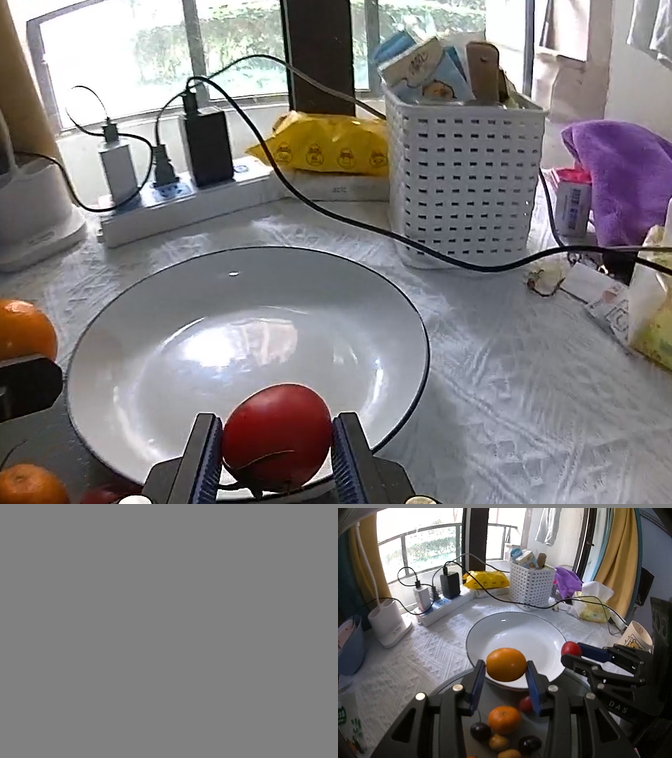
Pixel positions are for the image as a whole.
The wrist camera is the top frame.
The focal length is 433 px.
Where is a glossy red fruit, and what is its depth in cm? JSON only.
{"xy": [277, 445], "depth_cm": 11.1}
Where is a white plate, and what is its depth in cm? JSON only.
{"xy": [154, 336], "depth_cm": 24.9}
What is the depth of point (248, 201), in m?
0.393
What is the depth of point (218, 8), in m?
1.487
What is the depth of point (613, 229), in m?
0.239
